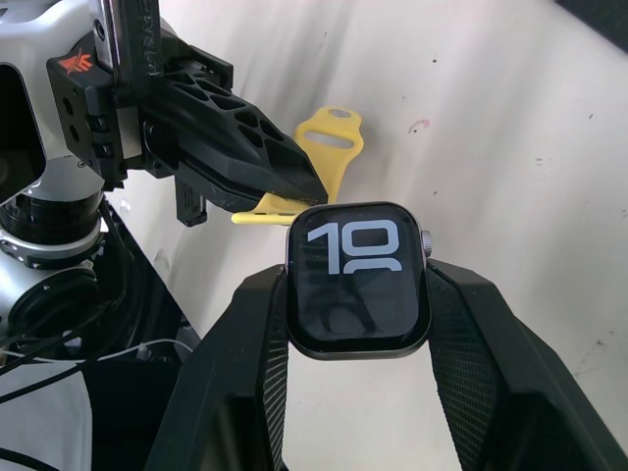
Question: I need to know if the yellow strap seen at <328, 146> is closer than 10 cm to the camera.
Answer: nope

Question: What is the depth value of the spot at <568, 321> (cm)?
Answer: 12.5 cm

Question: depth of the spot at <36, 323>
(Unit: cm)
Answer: 27.6 cm

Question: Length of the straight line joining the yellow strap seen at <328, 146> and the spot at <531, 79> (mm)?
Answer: 82 mm

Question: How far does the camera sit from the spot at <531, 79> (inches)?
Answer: 5.6 in

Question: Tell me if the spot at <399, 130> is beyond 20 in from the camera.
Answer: nope

